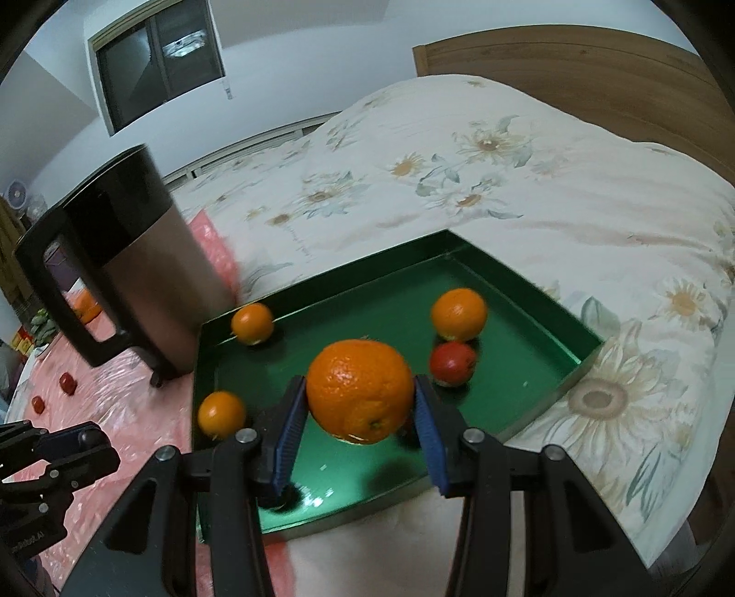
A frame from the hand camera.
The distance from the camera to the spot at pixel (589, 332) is 6.3in.
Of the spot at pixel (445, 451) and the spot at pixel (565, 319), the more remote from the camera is the spot at pixel (565, 319).
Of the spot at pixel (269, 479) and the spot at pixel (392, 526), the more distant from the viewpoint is the spot at pixel (392, 526).
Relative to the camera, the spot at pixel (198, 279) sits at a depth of 10.4in.
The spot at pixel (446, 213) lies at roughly 14.8in from the camera.
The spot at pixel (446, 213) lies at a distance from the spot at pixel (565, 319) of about 9.6in.
